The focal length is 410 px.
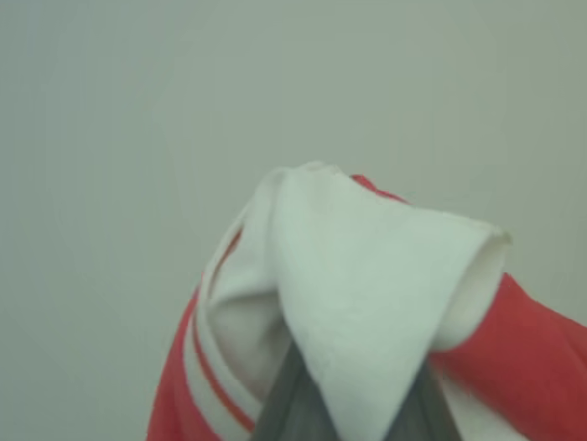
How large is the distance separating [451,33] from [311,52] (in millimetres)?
168

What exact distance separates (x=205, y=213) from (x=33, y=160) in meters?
0.202

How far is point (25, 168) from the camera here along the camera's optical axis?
0.510 meters

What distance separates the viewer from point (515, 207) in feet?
1.694

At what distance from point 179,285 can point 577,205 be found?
0.524 metres

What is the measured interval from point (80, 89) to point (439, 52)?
0.417 metres

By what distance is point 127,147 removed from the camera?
0.510 metres

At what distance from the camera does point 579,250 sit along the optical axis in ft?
1.720

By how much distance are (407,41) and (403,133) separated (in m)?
0.106

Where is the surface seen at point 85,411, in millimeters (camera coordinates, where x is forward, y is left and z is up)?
(485, 236, -218)

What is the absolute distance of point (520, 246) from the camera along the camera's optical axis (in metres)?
0.521

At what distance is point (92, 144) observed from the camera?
1.668 feet

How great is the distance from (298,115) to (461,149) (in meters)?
0.205

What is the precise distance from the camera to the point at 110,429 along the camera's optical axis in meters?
0.487

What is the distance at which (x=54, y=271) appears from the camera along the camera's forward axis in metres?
0.516

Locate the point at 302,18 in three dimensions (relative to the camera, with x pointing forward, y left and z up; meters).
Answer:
(0.494, -0.012, 0.231)

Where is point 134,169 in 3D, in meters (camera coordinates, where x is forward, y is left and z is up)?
(0.513, 0.183, 0.059)

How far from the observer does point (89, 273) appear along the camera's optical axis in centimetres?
51.7
